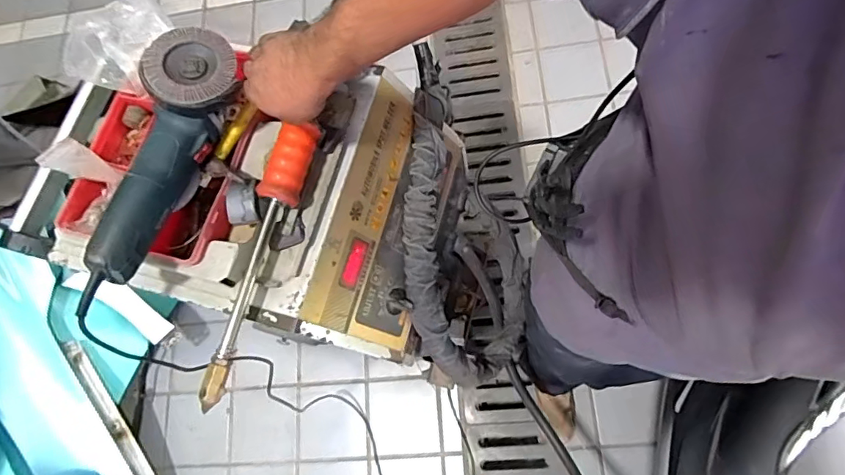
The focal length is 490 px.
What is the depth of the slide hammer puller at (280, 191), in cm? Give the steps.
Opposite edges: (302, 125), (205, 413)
True size ≈ 36.4 cm
Apparent size = √((302 − 205)² + (413 − 125)²) = 304 px
Depth = focal length × true size ÷ apparent size = 490 × 36.4 ÷ 304 = 58.7 cm
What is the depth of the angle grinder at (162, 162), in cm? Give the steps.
Opposite edges: (166, 32), (85, 315)
True size ≈ 33.6 cm
Apparent size = √((166 − 85)² + (315 − 32)²) = 294 px
Depth = focal length × true size ÷ apparent size = 490 × 33.6 ÷ 294 = 56.0 cm
